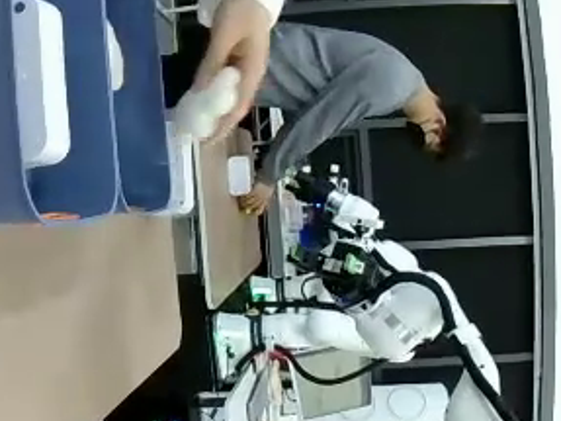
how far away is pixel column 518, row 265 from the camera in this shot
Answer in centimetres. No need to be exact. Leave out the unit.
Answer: 461
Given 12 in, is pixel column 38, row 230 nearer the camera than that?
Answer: No.
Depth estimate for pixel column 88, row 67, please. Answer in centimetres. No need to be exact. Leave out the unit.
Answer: 63
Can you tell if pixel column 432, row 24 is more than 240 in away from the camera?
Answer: No.
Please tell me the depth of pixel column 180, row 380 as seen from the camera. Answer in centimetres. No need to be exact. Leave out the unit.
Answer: 214
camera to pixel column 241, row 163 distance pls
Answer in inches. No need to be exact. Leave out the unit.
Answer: 100
